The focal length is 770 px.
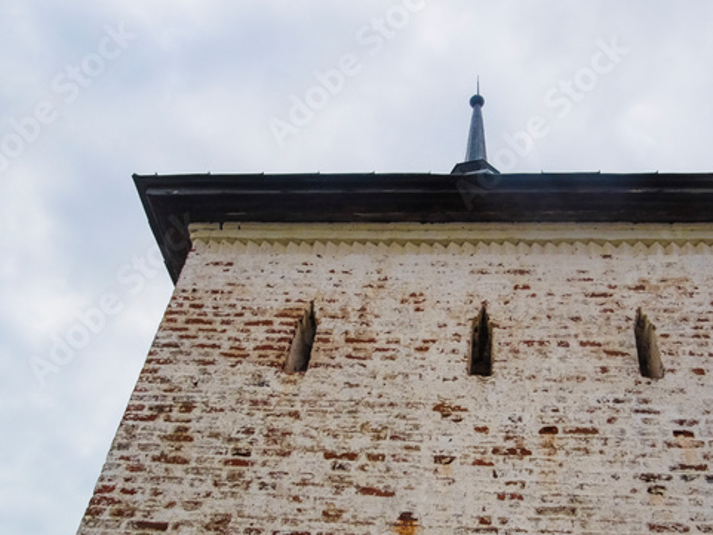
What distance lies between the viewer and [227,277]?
7.33m

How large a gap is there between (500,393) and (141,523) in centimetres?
277

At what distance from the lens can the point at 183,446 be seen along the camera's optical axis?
5795 millimetres

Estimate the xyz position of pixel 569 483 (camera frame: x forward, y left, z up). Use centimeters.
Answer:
(515, -150, -152)

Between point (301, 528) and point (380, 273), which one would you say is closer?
point (301, 528)

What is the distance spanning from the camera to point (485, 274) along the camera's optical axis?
22.8 ft

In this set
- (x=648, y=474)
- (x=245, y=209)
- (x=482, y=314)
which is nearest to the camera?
(x=648, y=474)

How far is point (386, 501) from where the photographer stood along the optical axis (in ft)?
17.1

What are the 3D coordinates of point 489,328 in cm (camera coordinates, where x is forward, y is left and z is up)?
(647, -114, -52)

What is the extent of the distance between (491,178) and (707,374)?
272 centimetres

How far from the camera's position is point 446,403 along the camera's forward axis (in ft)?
19.1

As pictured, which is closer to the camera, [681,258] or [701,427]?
[701,427]

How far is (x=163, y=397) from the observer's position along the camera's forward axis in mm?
6173

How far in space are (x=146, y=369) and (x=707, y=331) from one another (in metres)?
4.65

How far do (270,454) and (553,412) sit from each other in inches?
84.6

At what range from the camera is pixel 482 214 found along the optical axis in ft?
24.2

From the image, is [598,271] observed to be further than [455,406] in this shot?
Yes

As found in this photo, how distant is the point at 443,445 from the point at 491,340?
1.21 m

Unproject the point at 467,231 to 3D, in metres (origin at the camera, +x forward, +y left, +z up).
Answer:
(7.35, -1.07, 0.33)

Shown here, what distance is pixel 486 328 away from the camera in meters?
6.51

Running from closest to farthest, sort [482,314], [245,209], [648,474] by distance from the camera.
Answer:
[648,474] < [482,314] < [245,209]

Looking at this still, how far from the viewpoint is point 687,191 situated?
7.06 meters

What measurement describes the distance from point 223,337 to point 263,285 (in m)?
0.74
